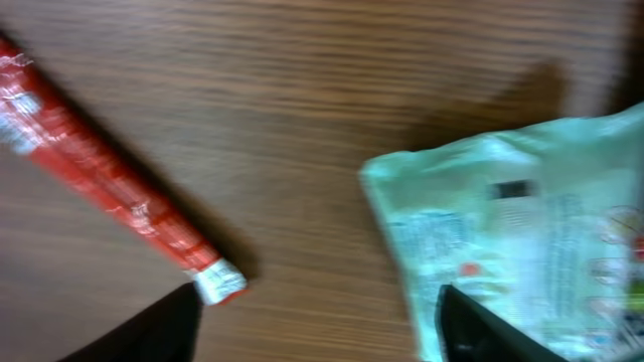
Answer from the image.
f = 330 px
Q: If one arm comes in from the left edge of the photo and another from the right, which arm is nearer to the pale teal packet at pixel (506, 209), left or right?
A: right
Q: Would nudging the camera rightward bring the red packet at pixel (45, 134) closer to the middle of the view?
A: no
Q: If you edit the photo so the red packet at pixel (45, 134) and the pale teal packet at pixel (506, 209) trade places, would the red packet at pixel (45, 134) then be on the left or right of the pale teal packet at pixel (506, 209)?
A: right
